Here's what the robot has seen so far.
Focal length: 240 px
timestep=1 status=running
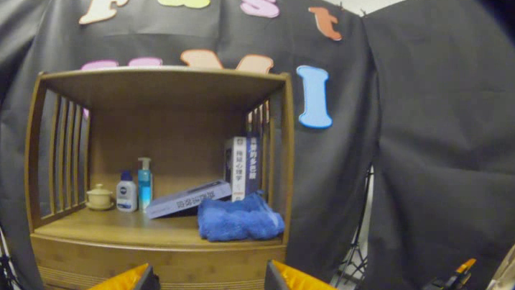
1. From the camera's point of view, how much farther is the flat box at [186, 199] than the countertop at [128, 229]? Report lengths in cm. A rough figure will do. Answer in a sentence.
Depth-wise, the flat box at [186, 199] exceeds the countertop at [128, 229] by 17 cm.
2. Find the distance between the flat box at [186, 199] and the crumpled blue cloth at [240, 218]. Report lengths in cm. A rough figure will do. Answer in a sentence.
The segment joining the flat box at [186, 199] and the crumpled blue cloth at [240, 218] has a length of 23 cm.
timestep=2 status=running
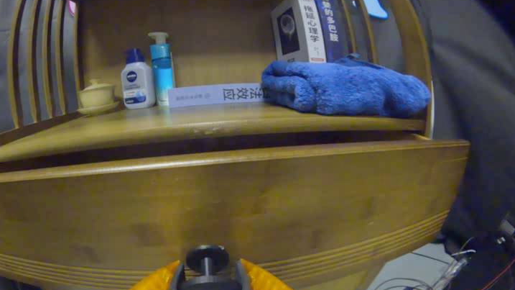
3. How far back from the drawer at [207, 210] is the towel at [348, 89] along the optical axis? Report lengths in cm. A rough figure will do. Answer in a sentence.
The range offset of the towel at [348, 89] beyond the drawer at [207, 210] is 8 cm.
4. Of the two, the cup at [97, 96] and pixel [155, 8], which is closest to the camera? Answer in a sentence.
Of the cup at [97, 96] and pixel [155, 8], nearest the camera position is the cup at [97, 96].
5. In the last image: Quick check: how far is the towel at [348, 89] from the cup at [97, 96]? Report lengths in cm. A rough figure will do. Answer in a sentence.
distance from the towel at [348, 89] to the cup at [97, 96] is roughly 42 cm
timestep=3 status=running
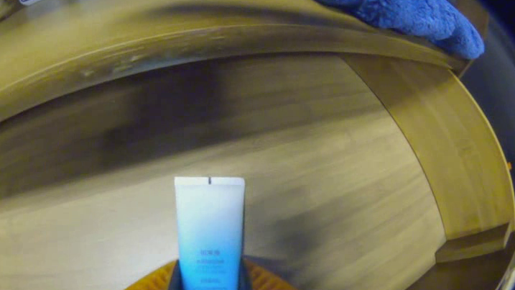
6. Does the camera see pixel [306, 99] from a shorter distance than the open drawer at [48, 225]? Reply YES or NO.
NO.
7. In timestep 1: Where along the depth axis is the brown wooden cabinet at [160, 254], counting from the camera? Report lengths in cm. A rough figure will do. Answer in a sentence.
The photo places the brown wooden cabinet at [160, 254] at a depth of 36 cm.
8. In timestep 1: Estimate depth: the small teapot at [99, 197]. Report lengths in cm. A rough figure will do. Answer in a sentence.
From where the picture was taken, the small teapot at [99, 197] is about 56 cm away.
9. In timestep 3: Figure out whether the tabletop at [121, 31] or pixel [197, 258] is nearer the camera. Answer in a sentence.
Of the tabletop at [121, 31] and pixel [197, 258], the one nearer the lens is the tabletop at [121, 31].
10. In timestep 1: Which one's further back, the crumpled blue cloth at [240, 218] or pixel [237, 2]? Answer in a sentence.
When the crumpled blue cloth at [240, 218] and pixel [237, 2] are compared by camera distance, the farther is pixel [237, 2].
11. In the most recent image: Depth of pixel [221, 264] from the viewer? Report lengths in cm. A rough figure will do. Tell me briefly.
The photo places pixel [221, 264] at a depth of 11 cm.
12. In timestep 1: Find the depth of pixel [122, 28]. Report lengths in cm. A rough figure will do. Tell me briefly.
Pixel [122, 28] sits 76 cm from the camera.
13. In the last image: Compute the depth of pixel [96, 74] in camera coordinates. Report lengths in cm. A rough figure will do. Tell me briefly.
The depth at pixel [96, 74] is 6 cm.
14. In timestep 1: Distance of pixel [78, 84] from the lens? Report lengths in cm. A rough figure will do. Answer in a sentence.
Judging by eye, pixel [78, 84] is 43 cm from the camera.
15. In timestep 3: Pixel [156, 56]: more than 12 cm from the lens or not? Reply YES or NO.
NO.
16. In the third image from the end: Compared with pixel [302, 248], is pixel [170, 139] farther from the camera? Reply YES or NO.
NO.
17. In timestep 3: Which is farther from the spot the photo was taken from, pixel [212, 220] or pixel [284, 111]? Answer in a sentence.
Of the pair pixel [212, 220] and pixel [284, 111], the one farther out is pixel [284, 111].
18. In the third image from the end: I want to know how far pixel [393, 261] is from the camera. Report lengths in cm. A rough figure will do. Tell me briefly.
Pixel [393, 261] has a depth from the camera of 99 cm.
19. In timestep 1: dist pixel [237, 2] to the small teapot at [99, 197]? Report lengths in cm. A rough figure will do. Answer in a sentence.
In the real scene, pixel [237, 2] and the small teapot at [99, 197] are separated by 112 cm, point to point.
